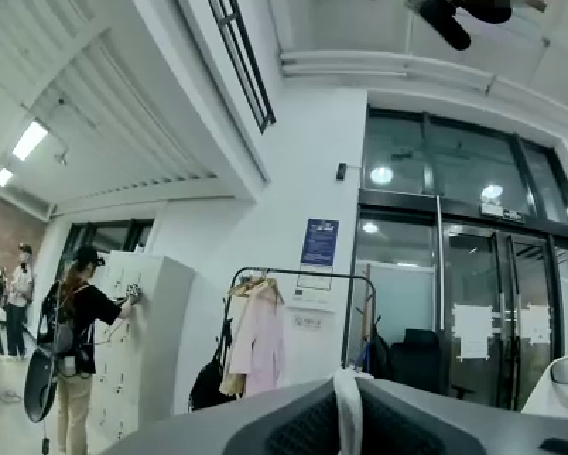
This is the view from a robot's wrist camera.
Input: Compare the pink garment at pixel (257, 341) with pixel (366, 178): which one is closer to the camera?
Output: The pink garment at pixel (257, 341).
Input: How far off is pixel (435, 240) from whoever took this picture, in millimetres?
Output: About 1930 mm.
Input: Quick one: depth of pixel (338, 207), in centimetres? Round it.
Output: 210 cm or so.
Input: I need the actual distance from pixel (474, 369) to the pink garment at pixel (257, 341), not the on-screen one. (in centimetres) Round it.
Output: My estimate is 207 cm.
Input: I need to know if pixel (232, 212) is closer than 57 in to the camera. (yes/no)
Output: No
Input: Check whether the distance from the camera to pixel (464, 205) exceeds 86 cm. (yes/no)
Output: Yes
